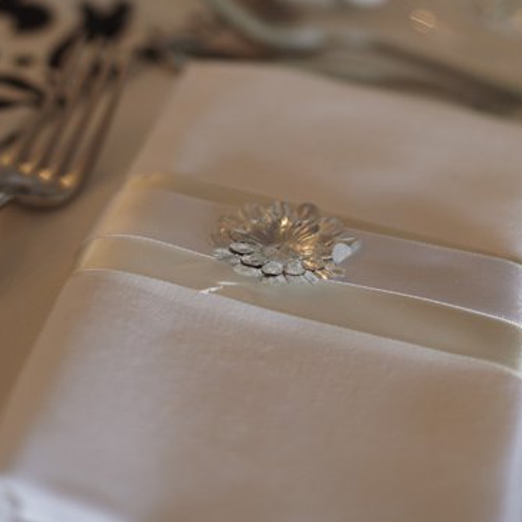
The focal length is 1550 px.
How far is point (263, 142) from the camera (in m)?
0.465
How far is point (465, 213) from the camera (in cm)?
44.3
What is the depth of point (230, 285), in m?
0.405
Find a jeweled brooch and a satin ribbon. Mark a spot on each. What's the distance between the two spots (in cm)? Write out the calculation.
Jeweled brooch: pixel (283, 242), depth ~ 41.6 cm
Satin ribbon: pixel (361, 299), depth ~ 40.4 cm
Gap in the image plane ~ 2.4 cm
Depth gap = 41.6 - 40.4 = 1.2 cm
Straight-line distance = sqrt(gap in the image plane**2 + depth gap**2) = sqrt(2.4**2 + 1.2**2) = 2.7 cm
